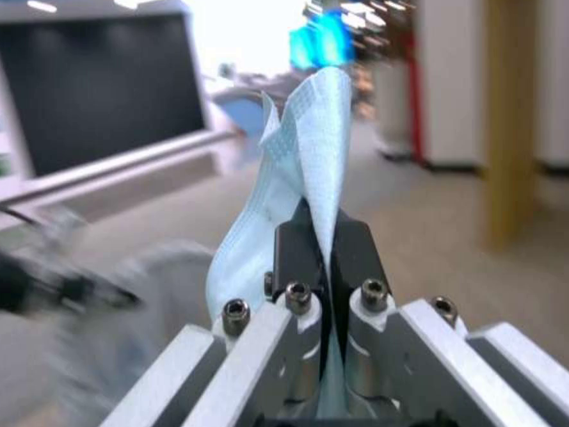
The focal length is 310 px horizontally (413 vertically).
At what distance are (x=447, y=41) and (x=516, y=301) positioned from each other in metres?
1.087

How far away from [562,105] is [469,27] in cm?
43.4

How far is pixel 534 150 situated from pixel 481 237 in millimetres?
341

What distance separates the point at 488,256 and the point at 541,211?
0.316m

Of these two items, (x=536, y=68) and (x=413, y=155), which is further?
(x=413, y=155)

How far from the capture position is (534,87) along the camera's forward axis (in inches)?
39.14

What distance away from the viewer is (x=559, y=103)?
117.0cm

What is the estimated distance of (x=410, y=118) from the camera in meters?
1.874

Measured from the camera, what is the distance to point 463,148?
4.820 feet

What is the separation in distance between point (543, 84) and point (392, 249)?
84.0cm

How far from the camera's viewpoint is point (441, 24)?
1427mm

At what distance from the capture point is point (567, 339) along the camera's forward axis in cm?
56.6

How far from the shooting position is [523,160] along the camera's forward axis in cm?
98.9

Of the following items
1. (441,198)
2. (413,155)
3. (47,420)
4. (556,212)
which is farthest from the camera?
(413,155)

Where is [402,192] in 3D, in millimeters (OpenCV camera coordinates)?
(570, -77, 1462)

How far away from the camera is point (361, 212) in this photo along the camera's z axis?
1.387m

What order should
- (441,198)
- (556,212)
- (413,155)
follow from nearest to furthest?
(556,212) < (441,198) < (413,155)

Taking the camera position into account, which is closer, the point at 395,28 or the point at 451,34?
the point at 451,34

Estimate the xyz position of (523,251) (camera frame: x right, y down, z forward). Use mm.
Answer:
(664, 79, 834)

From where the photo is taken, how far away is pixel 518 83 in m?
0.913

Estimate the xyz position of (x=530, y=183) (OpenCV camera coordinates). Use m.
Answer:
(0.853, -0.079, 1.042)

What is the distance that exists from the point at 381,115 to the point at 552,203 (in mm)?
1137

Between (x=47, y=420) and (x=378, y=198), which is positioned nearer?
(x=47, y=420)
